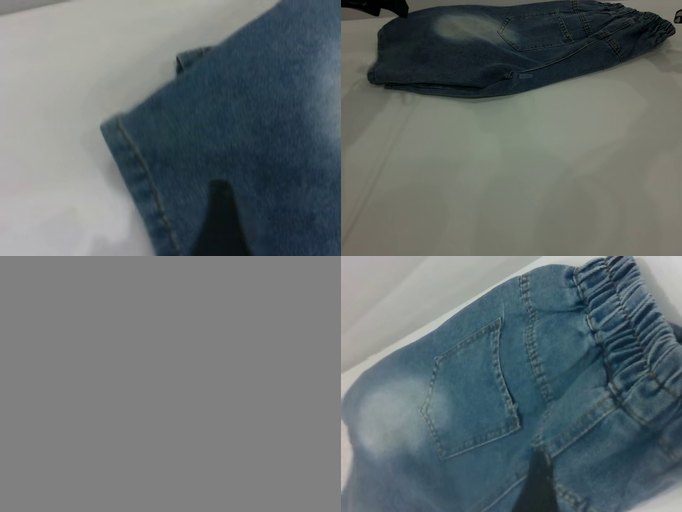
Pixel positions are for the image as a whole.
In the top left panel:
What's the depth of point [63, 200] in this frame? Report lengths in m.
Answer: Looks like 0.217 meters.
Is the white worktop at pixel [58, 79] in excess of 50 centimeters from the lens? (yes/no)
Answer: No
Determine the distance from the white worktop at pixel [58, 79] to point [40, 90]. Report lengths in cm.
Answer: That's roughly 1.5 centimeters.
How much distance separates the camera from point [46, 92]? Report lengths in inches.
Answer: About 9.3 inches from the camera.
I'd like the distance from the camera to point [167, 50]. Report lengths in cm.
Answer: Around 24.9 centimeters.
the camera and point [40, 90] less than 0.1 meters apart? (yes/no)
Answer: No
